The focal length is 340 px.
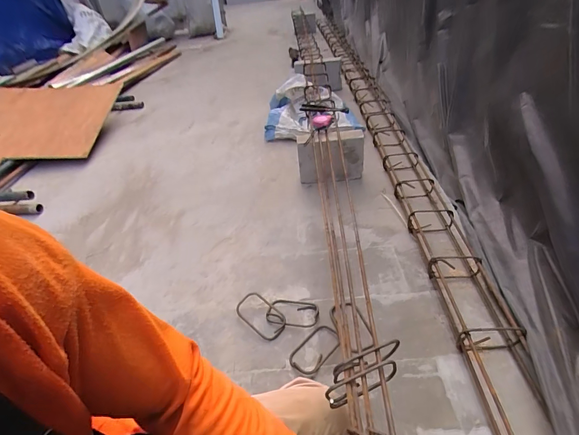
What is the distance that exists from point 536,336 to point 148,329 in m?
0.857

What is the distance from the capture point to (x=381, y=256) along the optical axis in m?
1.112

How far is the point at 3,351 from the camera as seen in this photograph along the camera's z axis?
0.570ft

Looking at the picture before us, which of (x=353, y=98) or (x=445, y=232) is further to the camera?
(x=353, y=98)

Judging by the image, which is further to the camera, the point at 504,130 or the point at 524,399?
the point at 504,130

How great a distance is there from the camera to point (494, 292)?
932 millimetres

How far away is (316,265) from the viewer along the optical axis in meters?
1.075

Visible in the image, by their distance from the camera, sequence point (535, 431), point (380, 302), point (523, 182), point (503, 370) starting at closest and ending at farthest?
point (535, 431)
point (503, 370)
point (380, 302)
point (523, 182)

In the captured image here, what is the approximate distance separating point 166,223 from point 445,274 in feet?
3.289

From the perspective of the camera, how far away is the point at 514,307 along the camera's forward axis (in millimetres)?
893

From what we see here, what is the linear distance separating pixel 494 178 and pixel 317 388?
1034mm

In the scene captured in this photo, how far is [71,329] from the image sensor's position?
216 millimetres

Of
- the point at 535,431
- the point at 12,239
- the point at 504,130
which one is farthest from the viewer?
the point at 504,130

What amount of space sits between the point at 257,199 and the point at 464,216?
77.3 cm

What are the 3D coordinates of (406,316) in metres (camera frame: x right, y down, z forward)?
(0.325, 0.274, 0.933)

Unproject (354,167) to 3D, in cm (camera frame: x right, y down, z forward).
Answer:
(27.9, -21.6, 144.7)

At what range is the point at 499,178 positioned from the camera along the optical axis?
1.208 metres

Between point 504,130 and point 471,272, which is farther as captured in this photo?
point 504,130

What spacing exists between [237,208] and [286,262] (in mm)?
342

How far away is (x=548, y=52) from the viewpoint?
3.431 feet

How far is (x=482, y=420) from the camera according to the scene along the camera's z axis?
71.5 centimetres

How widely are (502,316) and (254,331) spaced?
657 millimetres

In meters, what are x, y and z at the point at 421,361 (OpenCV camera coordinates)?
(0.328, 0.356, 0.832)
